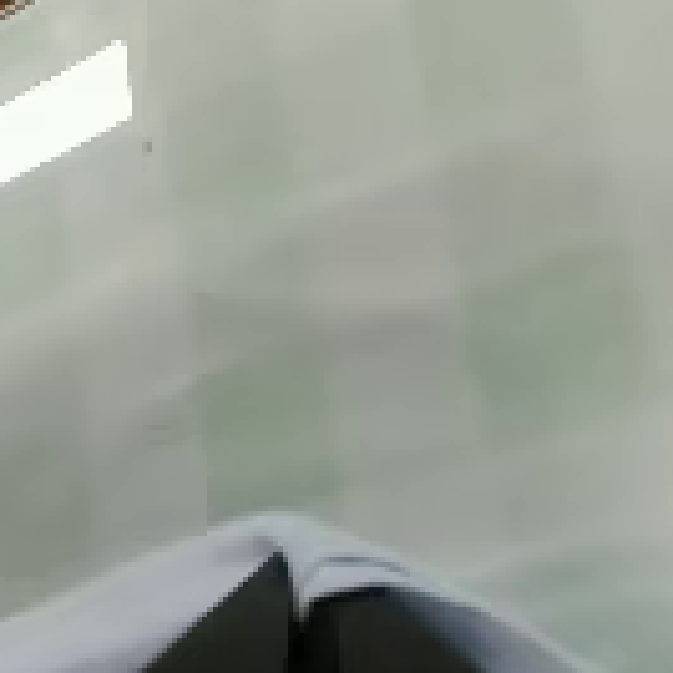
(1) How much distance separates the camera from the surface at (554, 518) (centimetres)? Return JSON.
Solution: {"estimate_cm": 25.0}
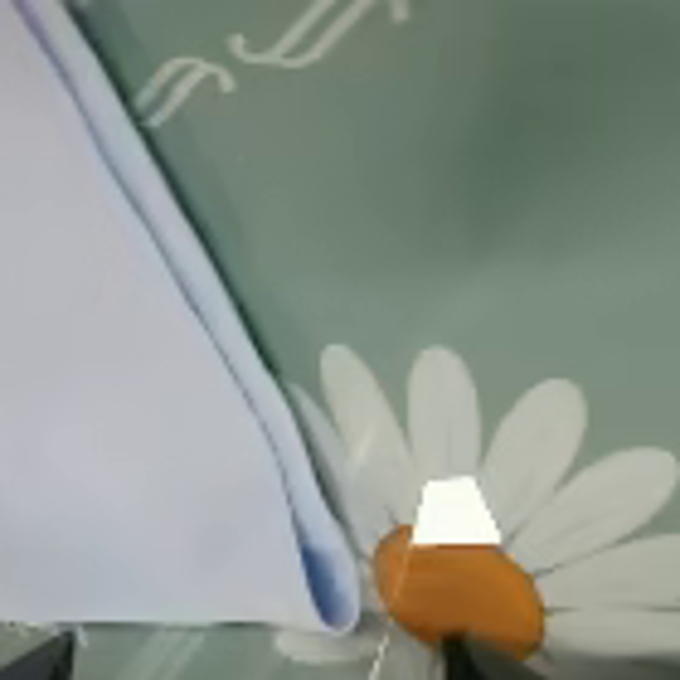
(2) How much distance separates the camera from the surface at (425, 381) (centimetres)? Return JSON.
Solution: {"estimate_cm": 20.6}
